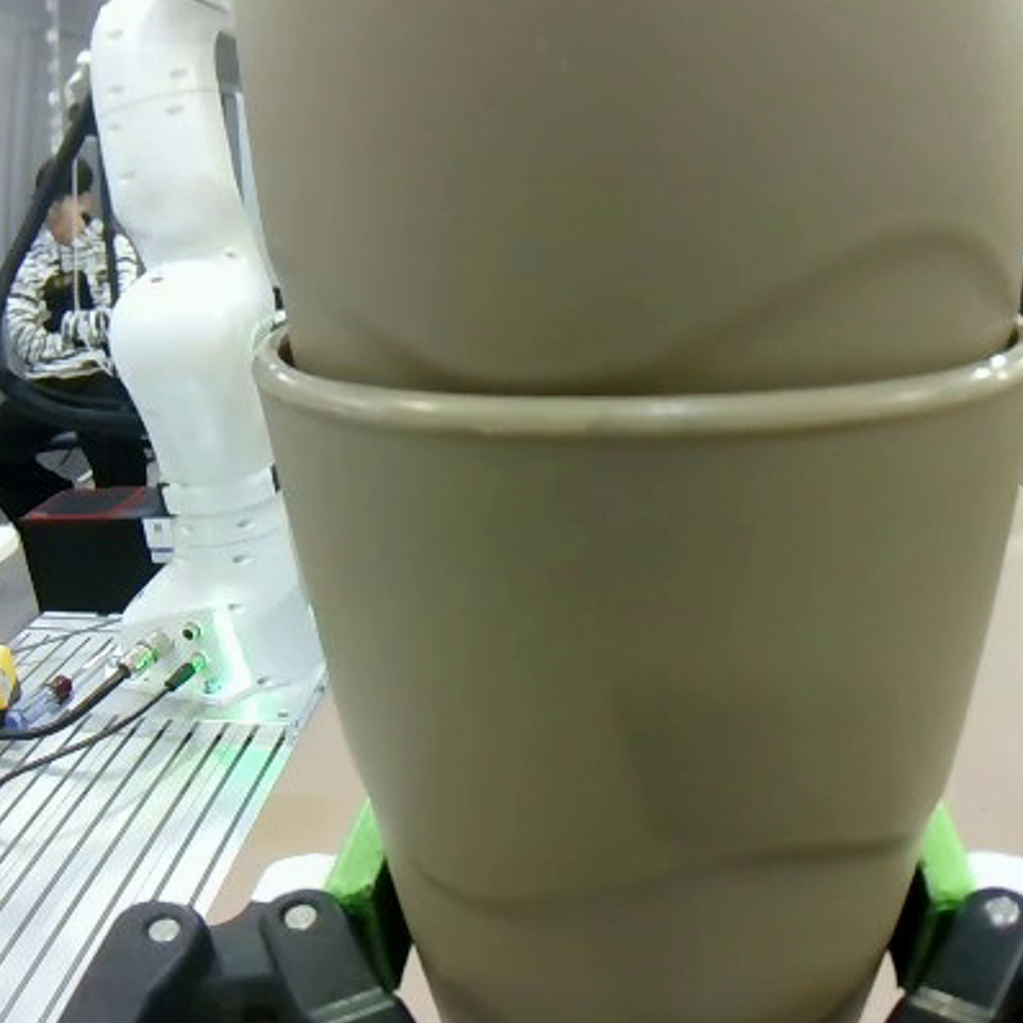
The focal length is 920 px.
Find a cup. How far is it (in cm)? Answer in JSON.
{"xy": [651, 643], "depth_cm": 7.1}
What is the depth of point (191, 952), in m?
0.08
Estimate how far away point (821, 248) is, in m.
0.06
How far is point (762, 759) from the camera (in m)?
0.08
